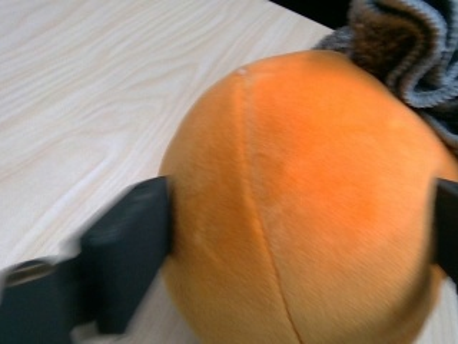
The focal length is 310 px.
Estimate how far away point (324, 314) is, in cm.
7.1
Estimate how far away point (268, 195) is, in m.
0.073
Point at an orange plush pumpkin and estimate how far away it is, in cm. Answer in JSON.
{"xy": [305, 161], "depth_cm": 7.6}
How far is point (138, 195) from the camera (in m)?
0.076
